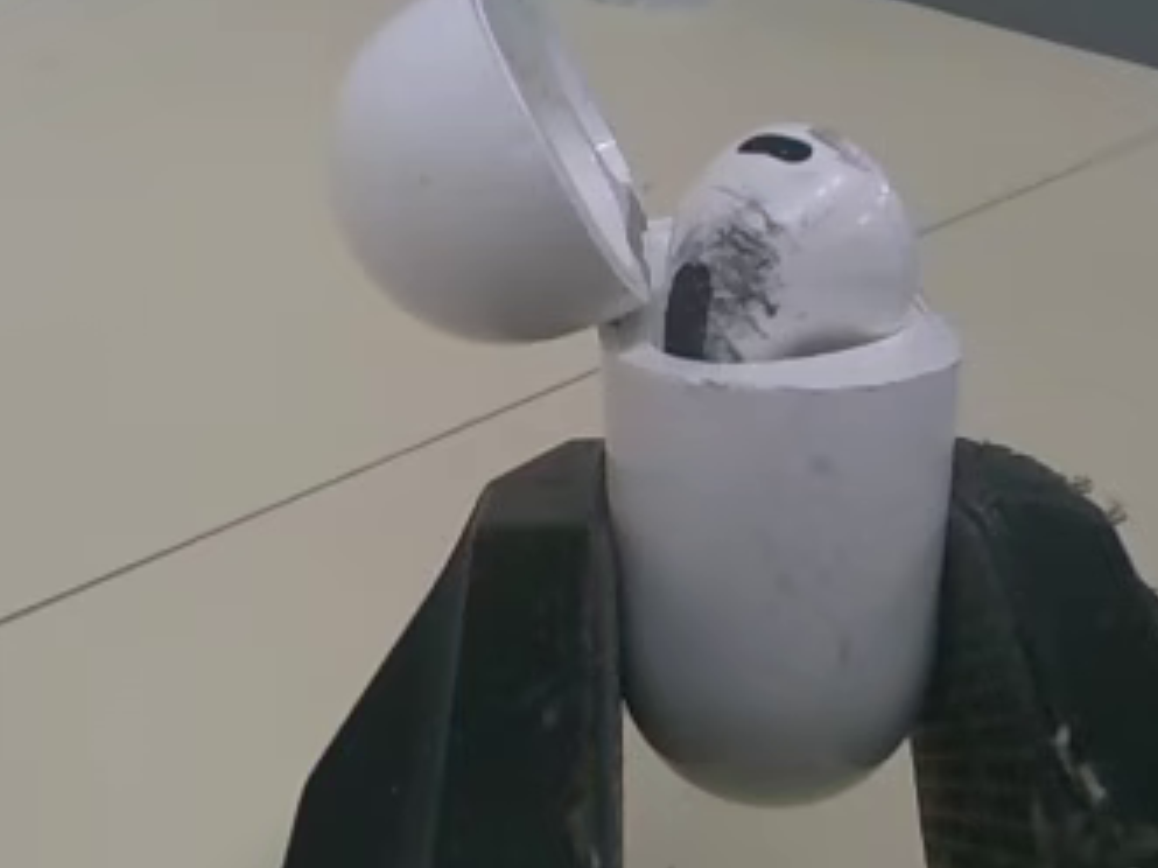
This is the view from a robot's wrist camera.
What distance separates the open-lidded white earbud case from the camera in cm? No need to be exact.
7 cm
